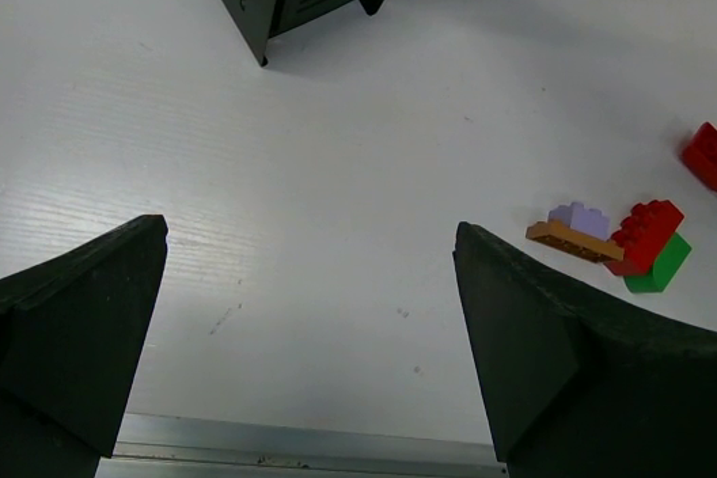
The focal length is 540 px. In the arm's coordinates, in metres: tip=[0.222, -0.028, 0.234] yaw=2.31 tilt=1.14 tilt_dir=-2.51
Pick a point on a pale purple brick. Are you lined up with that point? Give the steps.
Pale purple brick: pixel (587, 220)
Going straight down, the gripper lands at: (246, 276)
Gap right in the picture ~ 0.247 m
Gap up in the picture ~ 0.043 m
Picture right, in the arm's axes = (cos(yaw), sin(yaw)) = (cos(2.31), sin(2.31)) = (-0.674, 0.739)
Picture up, in the arm's axes = (-sin(yaw), cos(yaw)) = (-0.739, -0.674)
Move = gap right * picture right + gap up * picture up = 0.247 * (-0.674, 0.739) + 0.043 * (-0.739, -0.674) = (-0.198, 0.154) m
Target = tip + move = (0.222, -0.028) + (-0.198, 0.154) = (0.024, 0.126) m
Distance to move = sqrt((-0.198)**2 + 0.154**2) = 0.251 m
Lined up (within 0.02 m)? 0.251 >= 0.02, so no
